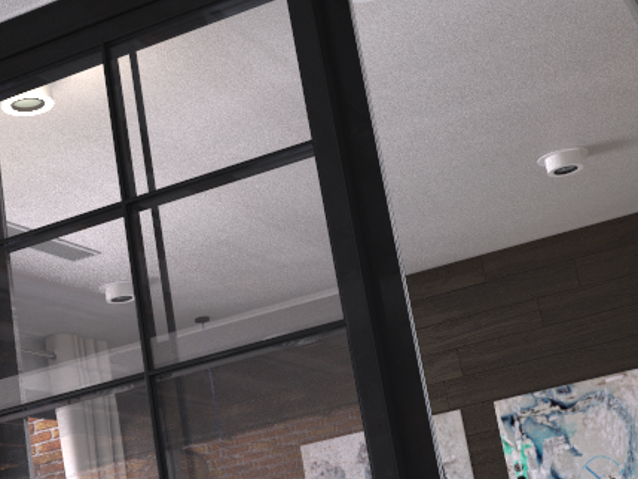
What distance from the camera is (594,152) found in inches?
221

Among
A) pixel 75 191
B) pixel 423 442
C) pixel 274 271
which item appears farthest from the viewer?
pixel 75 191

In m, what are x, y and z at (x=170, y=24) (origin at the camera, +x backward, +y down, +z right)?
(-2.87, -0.47, -0.32)

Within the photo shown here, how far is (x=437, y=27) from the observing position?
413 centimetres

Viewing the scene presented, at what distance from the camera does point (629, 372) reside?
256 inches

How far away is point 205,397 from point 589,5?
2135 millimetres

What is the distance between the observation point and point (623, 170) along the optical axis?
19.4 feet

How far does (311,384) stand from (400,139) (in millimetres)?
2582

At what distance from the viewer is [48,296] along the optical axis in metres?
2.86

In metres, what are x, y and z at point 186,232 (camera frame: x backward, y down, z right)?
(-2.75, -0.01, -0.28)

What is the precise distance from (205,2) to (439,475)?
44.0 inches

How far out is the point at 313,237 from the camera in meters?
2.63

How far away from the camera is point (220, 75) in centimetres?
279

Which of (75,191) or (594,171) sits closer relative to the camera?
(75,191)

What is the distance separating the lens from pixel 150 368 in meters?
2.72

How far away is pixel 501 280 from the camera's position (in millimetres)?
6865

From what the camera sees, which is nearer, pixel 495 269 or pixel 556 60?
pixel 556 60

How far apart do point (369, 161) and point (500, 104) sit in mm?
2323

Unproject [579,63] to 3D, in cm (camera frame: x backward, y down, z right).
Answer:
(-461, -61, 91)

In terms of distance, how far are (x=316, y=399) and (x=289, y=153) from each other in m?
0.50

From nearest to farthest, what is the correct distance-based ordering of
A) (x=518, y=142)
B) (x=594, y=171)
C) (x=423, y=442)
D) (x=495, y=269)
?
(x=423, y=442), (x=518, y=142), (x=594, y=171), (x=495, y=269)

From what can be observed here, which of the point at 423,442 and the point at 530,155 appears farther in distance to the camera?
the point at 530,155

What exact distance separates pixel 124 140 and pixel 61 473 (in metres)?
0.72
